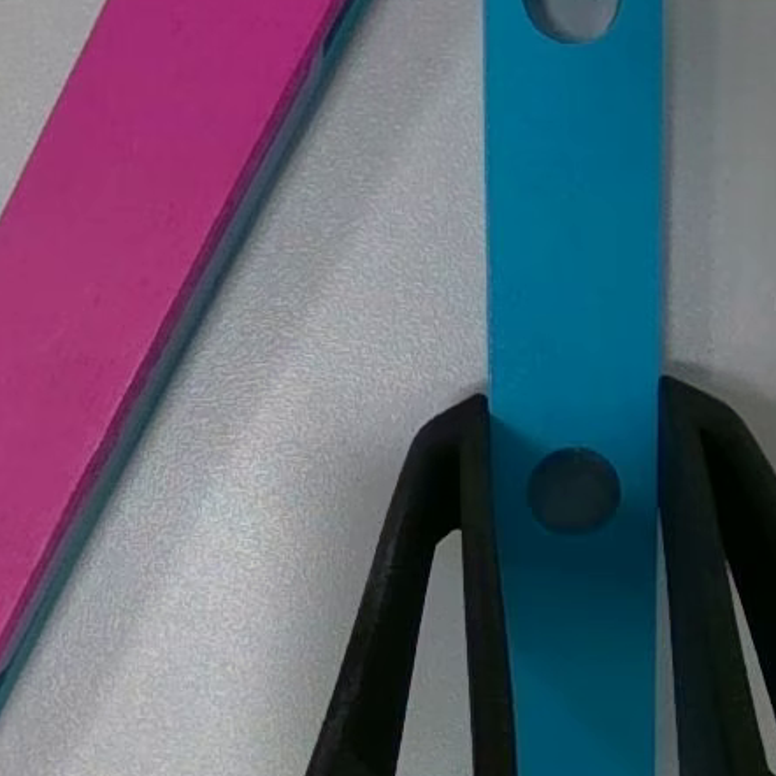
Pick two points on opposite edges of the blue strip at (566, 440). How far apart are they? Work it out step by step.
True size ≈ 1.8 cm
Endpoints: (490, 440), (657, 440)
Size in pixels = 657 − 490 = 167 px
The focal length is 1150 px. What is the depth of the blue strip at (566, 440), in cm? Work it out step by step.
Distance from the camera = focal length × true size / size in pixels = 1150 × 1.8 / 167 = 12.4 cm
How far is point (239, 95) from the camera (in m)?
0.112
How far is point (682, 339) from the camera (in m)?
0.124
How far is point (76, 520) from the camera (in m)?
0.130
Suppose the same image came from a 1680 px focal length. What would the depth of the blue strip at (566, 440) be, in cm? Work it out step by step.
Distance from the camera = focal length × true size / size in pixels = 1680 × 1.8 / 167 = 18.1 cm
